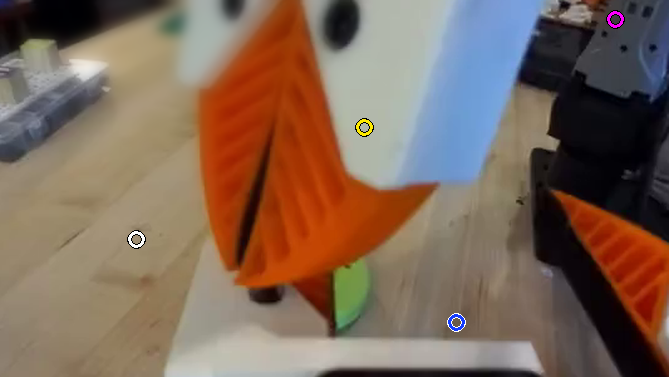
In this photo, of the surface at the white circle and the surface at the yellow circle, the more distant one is the surface at the white circle.
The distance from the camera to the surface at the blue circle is 0.354 meters.
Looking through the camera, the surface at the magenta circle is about 0.345 meters away.
